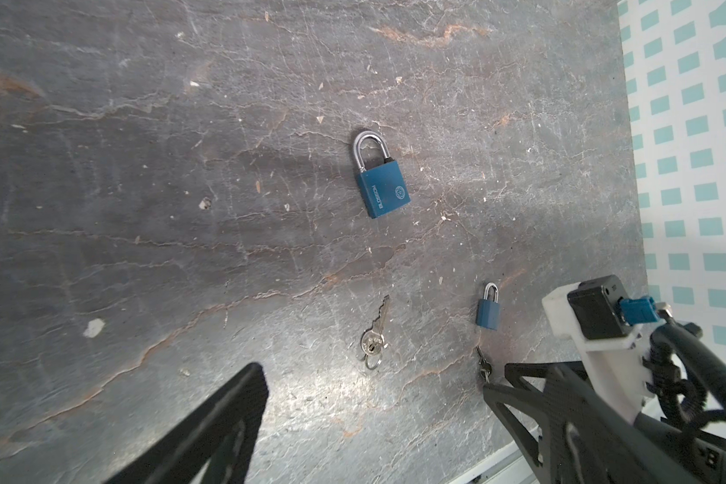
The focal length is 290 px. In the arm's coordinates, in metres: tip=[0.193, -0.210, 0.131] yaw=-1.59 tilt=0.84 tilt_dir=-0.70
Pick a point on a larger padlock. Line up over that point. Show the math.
Larger padlock: pixel (382, 187)
Going straight down, the gripper lands at: (295, 322)
Error right in the picture ≈ 0.057 m
Error up in the picture ≈ 0.091 m
Picture right, in the arm's axes = (cos(yaw), sin(yaw)) = (cos(-1.59), sin(-1.59)) = (-0.019, -1.000)
Picture up, in the arm's axes = (-sin(yaw), cos(yaw)) = (1.000, -0.019)
Move = error right × picture right + error up × picture up = 0.057 × (-0.019, -1.000) + 0.091 × (1.000, -0.019) = (0.090, -0.059) m
New position = tip + move = (0.193, -0.210) + (0.090, -0.059) = (0.283, -0.269) m
Distance to move = √(0.090² + (-0.059)²) = 0.108 m
Lined up before the move (within 0.02 m)? 0.108 ≥ 0.02, so no
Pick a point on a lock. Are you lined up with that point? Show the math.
Lock: pixel (489, 306)
Going straight down, the gripper lands at: (295, 322)
Error right in the picture ≈ 0.184 m
Error up in the picture ≈ -0.003 m
Picture right, in the arm's axes = (cos(yaw), sin(yaw)) = (cos(-1.59), sin(-1.59)) = (-0.019, -1.000)
Picture up, in the arm's axes = (-sin(yaw), cos(yaw)) = (1.000, -0.019)
Move = error right × picture right + error up × picture up = 0.184 × (-0.019, -1.000) + (-0.003) × (1.000, -0.019) = (-0.006, -0.184) m
New position = tip + move = (0.193, -0.210) + (-0.006, -0.184) = (0.187, -0.394) m
Distance to move = √((-0.006)² + (-0.184)²) = 0.184 m
Lined up (within 0.02 m)? 0.184 ≥ 0.02, so no
